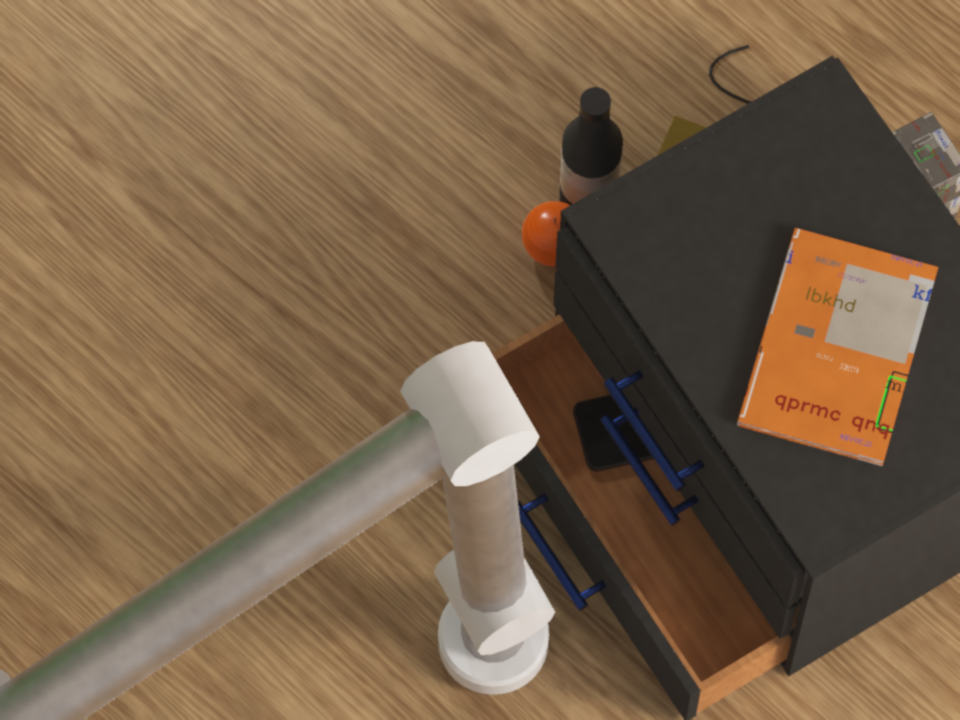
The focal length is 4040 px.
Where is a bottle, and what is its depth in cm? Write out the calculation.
Position in the image: (590, 148)
Edge pixels: (562, 144), (622, 148)
Size in pixels = sqrt((622 - 562)^2 + (148 - 144)^2) = 60 px
Physical size ≈ 6.0 cm
Depth = focal length * physical size / size in pixels = 4040 * 6.0 / 60 = 404.0 cm
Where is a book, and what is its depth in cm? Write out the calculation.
Position in the image: (837, 347)
Edge pixels: (766, 326), (909, 366)
Size in pixels = sqrt((909 - 766)^2 + (366 - 326)^2) = 148 px
Physical size ≈ 13.7 cm
Depth = focal length * physical size / size in pixels = 4040 * 13.7 / 148 = 374.0 cm
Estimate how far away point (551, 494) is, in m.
3.915
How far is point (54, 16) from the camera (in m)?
4.189
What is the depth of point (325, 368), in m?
4.047
